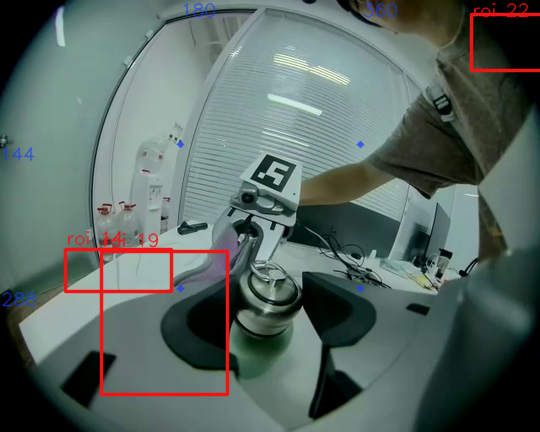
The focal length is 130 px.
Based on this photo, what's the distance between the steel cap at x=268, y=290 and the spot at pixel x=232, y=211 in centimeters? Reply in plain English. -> 13.1 cm
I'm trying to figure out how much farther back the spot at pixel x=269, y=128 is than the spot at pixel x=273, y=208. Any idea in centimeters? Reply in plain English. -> 31.5 cm farther.
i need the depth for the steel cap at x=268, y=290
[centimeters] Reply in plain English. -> Roughly 8.1 cm.
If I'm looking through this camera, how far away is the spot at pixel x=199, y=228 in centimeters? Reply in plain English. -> The depth is 43.6 cm.
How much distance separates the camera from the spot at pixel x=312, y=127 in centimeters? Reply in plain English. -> The camera is 50.3 cm from the spot at pixel x=312, y=127.
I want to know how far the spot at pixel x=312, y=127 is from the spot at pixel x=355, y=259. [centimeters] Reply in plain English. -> Roughly 67.1 cm.
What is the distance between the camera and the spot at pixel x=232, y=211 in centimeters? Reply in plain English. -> About 18.6 cm from the camera.
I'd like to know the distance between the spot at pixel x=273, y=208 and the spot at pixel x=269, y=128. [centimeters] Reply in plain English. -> It comes to 48.7 cm.
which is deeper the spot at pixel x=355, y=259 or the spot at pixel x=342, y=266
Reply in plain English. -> Farther: the spot at pixel x=355, y=259
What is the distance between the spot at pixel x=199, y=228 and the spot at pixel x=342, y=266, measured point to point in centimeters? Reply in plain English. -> About 57.8 cm.
